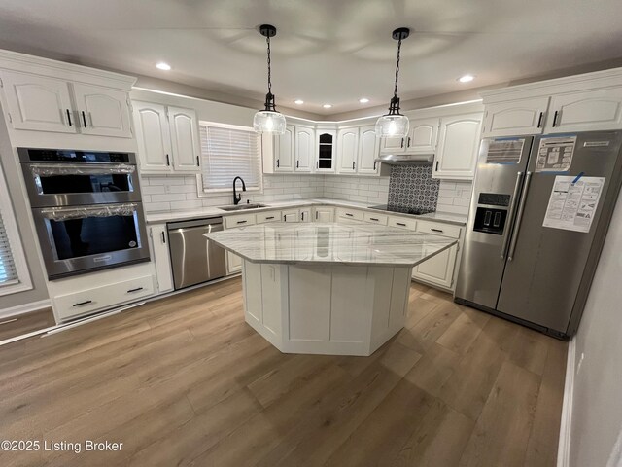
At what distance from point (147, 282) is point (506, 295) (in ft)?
12.6

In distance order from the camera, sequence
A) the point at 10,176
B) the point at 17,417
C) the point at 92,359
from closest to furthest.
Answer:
the point at 17,417
the point at 92,359
the point at 10,176

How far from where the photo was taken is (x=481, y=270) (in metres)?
2.80

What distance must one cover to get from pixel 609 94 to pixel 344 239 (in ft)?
7.79

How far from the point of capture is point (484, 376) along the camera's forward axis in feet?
6.42

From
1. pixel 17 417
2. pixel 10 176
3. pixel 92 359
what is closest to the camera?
pixel 17 417

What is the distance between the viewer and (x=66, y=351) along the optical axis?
2.15 meters

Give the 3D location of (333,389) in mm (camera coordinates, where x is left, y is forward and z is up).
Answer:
(-160, 1814, -1091)

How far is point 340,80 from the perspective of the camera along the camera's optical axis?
3.05m

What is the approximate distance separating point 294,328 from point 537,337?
231 cm

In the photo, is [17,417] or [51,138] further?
[51,138]

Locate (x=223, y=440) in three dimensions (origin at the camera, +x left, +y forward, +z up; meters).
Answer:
(0.50, 1.48, -1.18)

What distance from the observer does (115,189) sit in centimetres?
253

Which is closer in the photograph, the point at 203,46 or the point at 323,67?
the point at 203,46

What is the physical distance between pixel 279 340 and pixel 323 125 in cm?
368

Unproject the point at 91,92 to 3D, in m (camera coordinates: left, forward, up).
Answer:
(1.96, 2.32, 1.26)

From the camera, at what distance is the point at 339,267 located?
1.92m

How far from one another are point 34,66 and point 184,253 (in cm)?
199

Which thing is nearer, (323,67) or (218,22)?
(218,22)

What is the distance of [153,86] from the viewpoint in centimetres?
308

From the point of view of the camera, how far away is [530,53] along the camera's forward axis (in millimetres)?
2250

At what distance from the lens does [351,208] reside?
4125mm

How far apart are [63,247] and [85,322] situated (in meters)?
0.76
